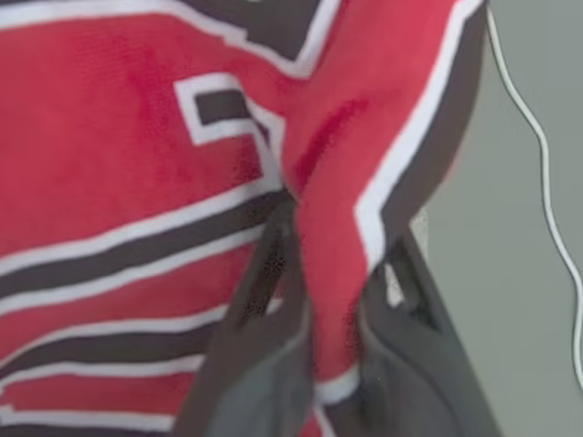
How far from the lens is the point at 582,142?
72.8cm

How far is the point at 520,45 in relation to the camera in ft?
2.274

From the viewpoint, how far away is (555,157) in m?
0.713

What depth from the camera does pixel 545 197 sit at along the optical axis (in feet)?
2.321
